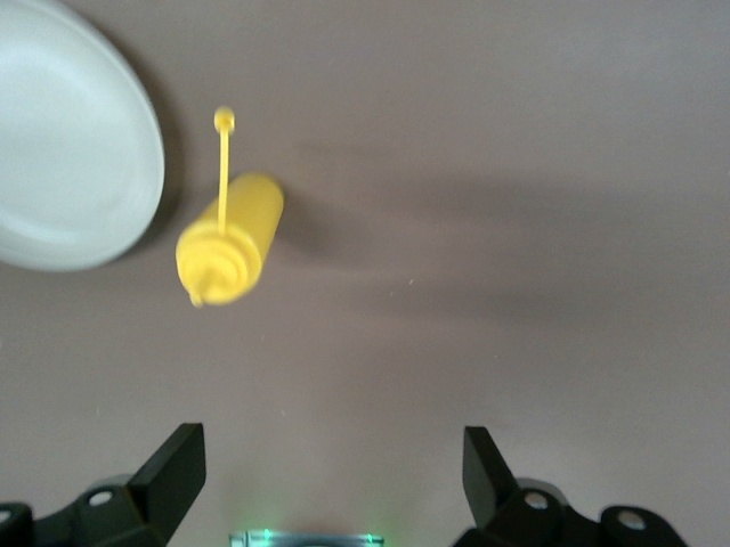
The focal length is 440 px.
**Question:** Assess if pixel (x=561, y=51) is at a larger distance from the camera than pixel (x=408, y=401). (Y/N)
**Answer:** N

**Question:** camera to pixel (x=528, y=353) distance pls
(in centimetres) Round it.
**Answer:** 47 centimeters

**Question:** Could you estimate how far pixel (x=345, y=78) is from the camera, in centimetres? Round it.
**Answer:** 34 centimeters

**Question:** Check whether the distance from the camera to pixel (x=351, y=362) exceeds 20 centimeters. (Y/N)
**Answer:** Y

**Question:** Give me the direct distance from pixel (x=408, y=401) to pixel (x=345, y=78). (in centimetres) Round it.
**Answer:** 33 centimeters

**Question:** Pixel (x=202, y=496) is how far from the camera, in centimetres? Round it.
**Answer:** 50 centimeters

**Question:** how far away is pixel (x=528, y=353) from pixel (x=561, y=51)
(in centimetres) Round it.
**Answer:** 29 centimeters

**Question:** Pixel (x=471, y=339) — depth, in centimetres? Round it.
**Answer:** 45 centimeters

